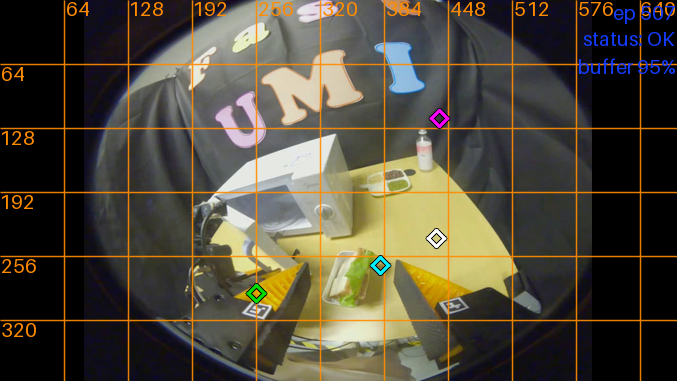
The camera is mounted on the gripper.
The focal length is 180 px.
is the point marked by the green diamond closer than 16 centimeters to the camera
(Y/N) Y
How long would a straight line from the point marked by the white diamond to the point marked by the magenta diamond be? roughly 57.5 centimeters
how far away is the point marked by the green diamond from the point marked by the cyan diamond roughly 34.8 centimeters
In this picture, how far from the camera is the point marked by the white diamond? roughly 36.5 centimeters
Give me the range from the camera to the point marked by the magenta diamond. roughly 58.4 centimeters
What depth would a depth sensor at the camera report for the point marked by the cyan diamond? roughly 36.7 centimeters
